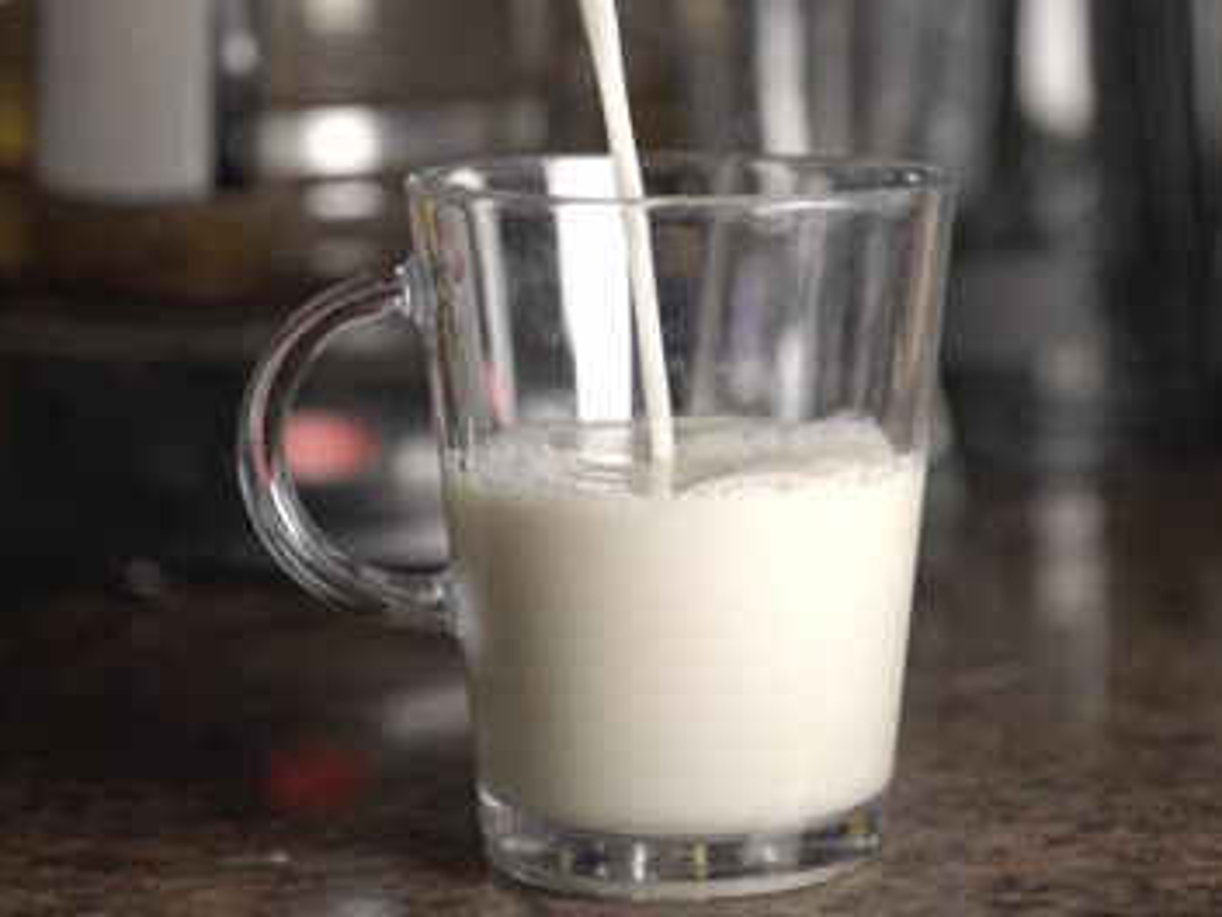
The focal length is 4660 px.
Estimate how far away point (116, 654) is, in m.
0.857
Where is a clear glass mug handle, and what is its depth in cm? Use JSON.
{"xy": [279, 484], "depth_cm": 71.4}
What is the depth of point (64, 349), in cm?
87.8
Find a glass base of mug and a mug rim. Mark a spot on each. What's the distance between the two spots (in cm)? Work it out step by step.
Glass base of mug: at (678, 856), depth ≈ 68.5 cm
Mug rim: at (685, 158), depth ≈ 71.9 cm
Difference across the image ≈ 10.5 cm
Depth difference = 71.9 - 68.5 = 3.4 cm
Distance = √(difference across the image² + depth difference²) = √(10.5² + 3.4²) = 11.0 cm
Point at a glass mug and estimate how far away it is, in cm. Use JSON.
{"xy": [623, 560], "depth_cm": 67.2}
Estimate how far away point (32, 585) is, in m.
0.908
